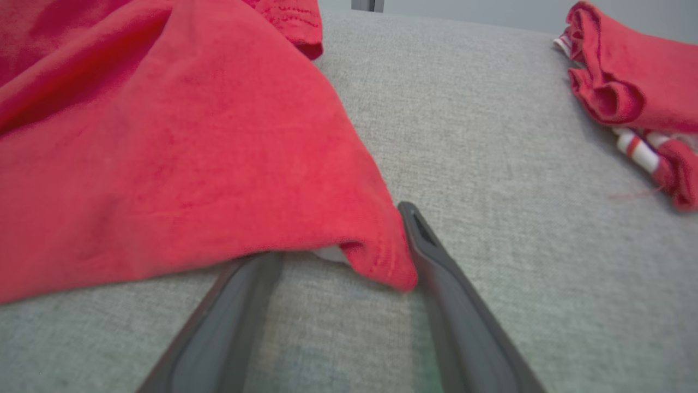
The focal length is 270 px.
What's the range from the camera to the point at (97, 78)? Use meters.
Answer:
0.124 meters.
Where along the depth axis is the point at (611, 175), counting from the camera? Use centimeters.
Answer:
The camera is 11.9 centimeters from the point at (611, 175).
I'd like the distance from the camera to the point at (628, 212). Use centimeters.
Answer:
I'd estimate 10.7 centimeters.
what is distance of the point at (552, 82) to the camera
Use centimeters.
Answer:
Depth: 17.2 centimeters.
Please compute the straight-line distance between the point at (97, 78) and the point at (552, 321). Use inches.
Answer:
My estimate is 8.4 inches.
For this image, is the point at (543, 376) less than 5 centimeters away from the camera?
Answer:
Nope.
